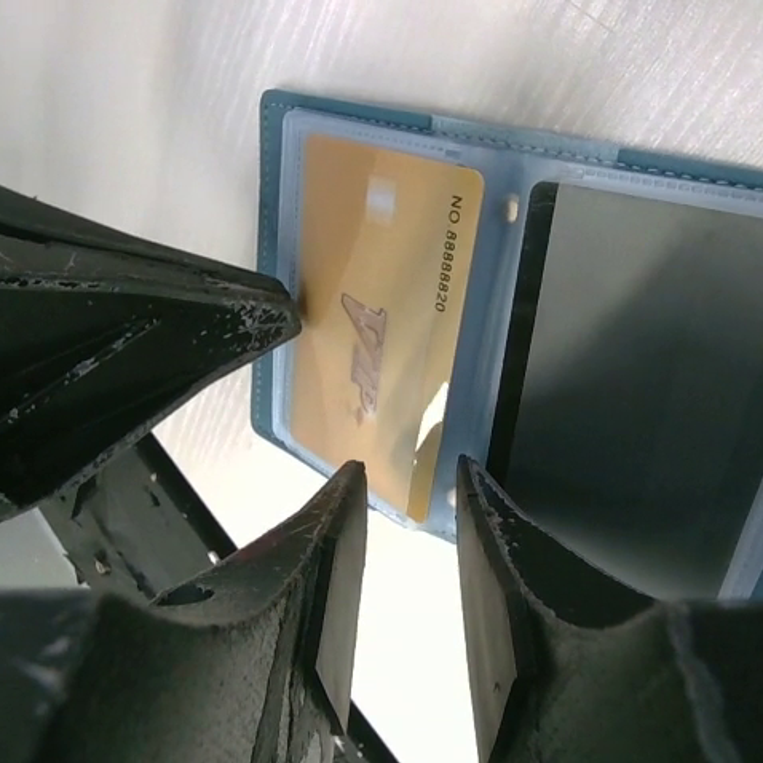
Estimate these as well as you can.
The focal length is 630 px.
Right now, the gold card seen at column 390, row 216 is 0.06 m from the gripper tips.
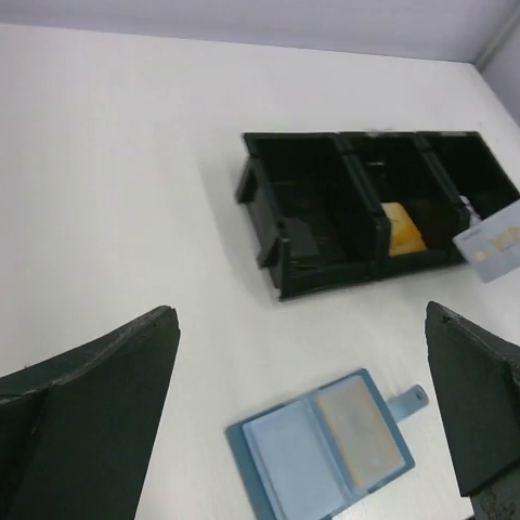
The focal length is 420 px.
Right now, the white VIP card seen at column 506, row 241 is 0.31 m from the gripper tips.
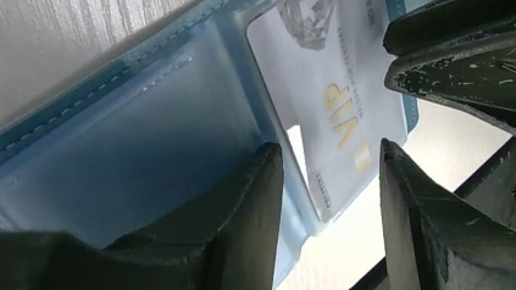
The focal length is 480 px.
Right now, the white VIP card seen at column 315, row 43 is 0.03 m from the gripper tips.
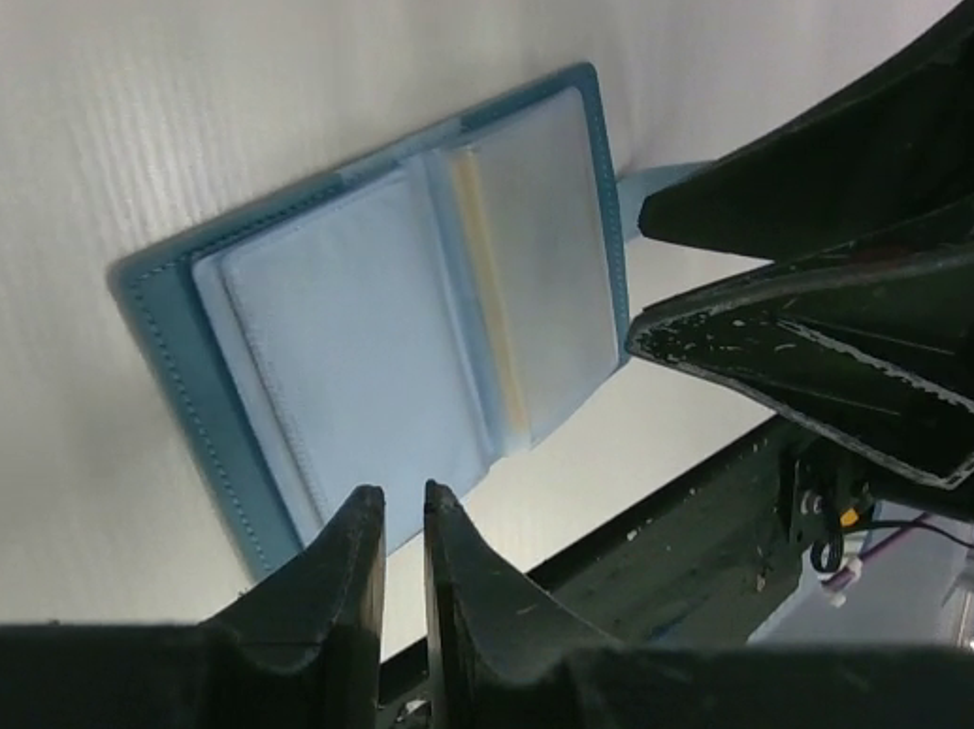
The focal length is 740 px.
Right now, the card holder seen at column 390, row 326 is 0.06 m from the gripper tips.
